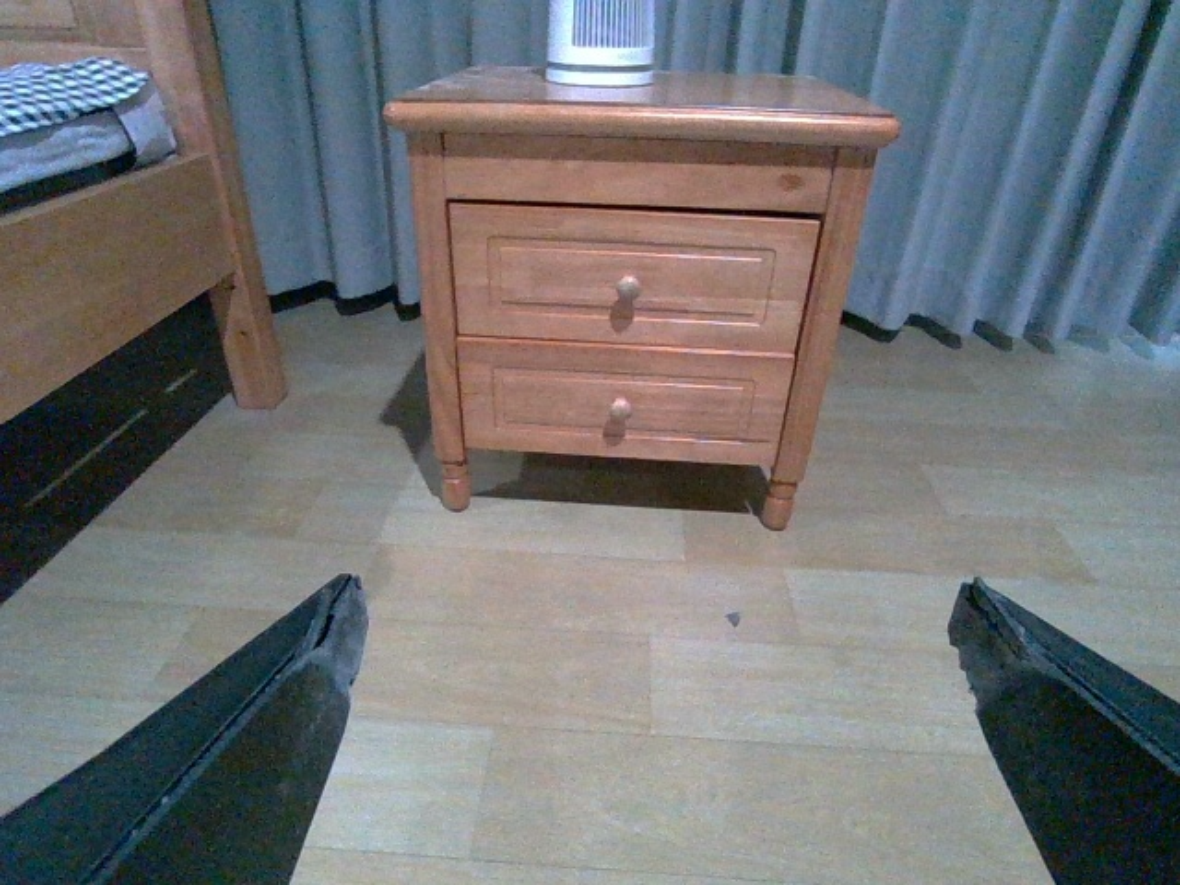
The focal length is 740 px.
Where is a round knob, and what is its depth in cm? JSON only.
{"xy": [629, 290], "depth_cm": 76.7}
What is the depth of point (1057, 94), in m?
1.157
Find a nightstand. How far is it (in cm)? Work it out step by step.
Position in the image: (637, 249)
Edge pixels: (422, 281), (841, 306)
Size in pixels = sqrt((841 - 422)^2 + (306 - 281)^2) = 420 px
Physical size ≈ 43.6 cm
Distance = focal length * physical size / size in pixels = 740 * 43.6 / 420 = 76.8 cm
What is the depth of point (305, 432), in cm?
110.9
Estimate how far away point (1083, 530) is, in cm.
94.7
